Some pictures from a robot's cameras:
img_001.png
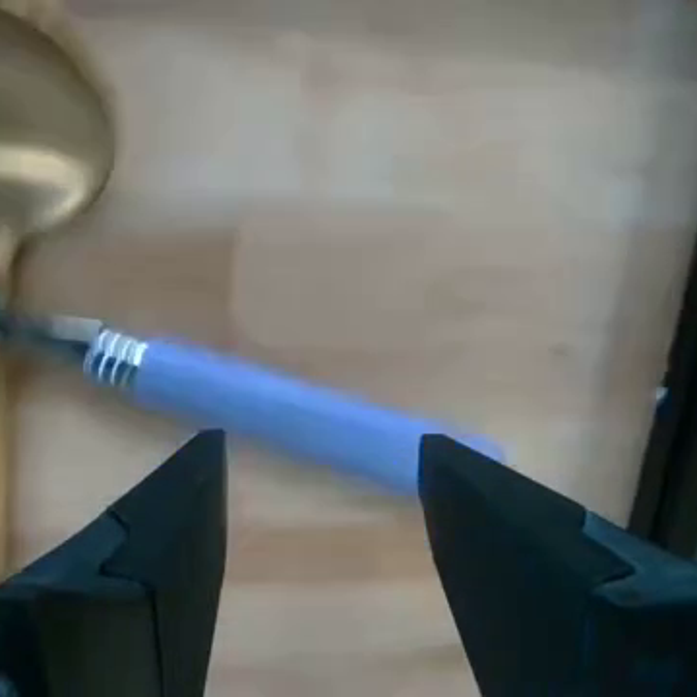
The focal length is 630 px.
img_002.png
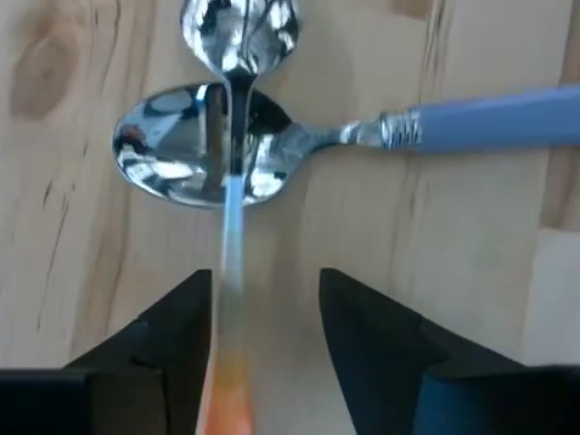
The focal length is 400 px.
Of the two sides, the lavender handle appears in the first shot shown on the left.
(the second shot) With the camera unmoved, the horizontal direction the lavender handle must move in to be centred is left.
